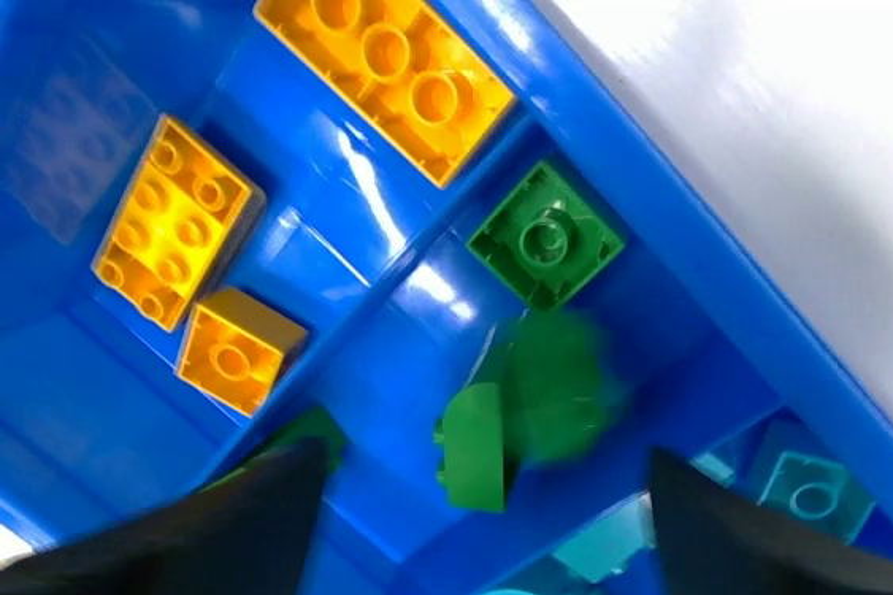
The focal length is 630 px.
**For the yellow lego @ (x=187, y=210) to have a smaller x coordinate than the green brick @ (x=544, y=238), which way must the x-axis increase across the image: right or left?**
right

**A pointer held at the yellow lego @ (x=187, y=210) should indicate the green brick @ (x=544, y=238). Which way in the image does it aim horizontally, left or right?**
right

